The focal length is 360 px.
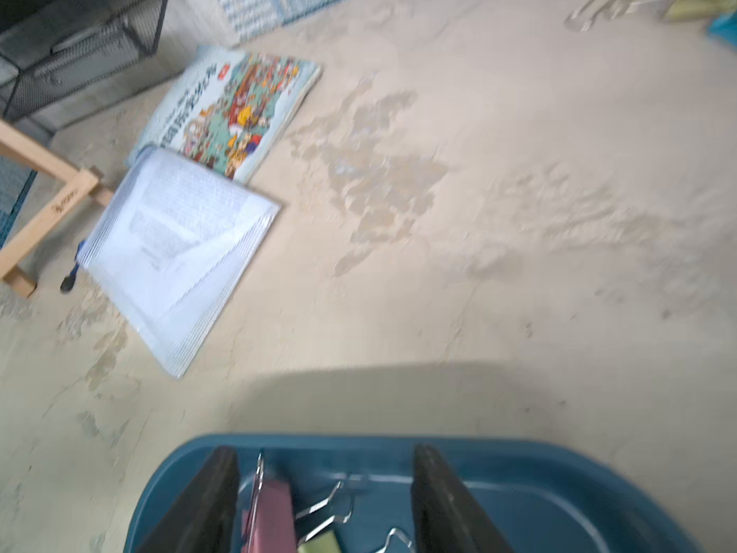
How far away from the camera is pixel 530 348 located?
226mm

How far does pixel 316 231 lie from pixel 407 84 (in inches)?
6.32

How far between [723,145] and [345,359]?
0.857ft

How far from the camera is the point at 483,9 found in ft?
1.147

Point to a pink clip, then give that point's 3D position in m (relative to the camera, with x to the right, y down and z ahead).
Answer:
(269, 524), at (-0.055, 0.125, 0.192)

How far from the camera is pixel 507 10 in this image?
0.339 metres

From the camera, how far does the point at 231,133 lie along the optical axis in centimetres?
39.1

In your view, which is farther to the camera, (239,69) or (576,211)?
(239,69)

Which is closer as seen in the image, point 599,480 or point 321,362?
point 599,480

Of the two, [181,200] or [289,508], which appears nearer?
[289,508]

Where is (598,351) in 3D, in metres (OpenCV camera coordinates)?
(0.124, 0.038, 0.216)

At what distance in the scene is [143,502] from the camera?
0.614ft

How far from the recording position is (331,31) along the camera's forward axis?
41.3 cm

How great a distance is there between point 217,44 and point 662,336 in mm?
587

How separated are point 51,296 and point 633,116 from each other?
605 mm

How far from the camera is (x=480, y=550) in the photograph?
6.7cm

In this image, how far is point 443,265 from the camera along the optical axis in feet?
0.861

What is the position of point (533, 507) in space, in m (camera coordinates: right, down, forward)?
(0.081, 0.108, 0.196)
